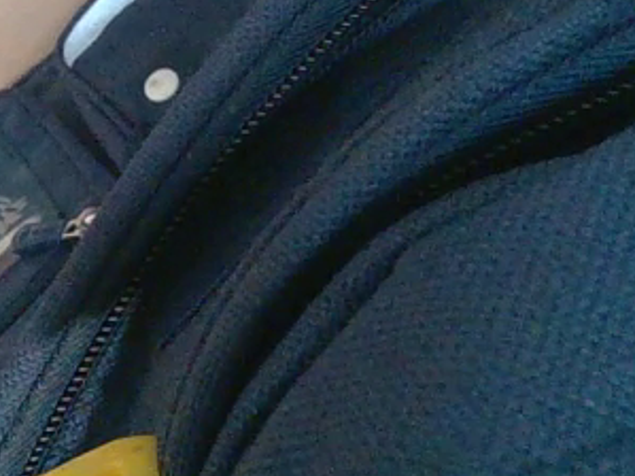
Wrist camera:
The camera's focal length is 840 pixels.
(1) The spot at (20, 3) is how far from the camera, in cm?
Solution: I'd say 44.1 cm.
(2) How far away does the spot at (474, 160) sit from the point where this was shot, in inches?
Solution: The depth is 3.2 in.
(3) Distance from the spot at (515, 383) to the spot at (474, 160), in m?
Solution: Just about 0.025 m.
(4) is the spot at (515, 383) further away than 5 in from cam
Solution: Nope
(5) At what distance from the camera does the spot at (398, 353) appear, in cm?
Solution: 6.7 cm or so.
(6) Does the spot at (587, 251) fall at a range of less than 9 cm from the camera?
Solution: Yep
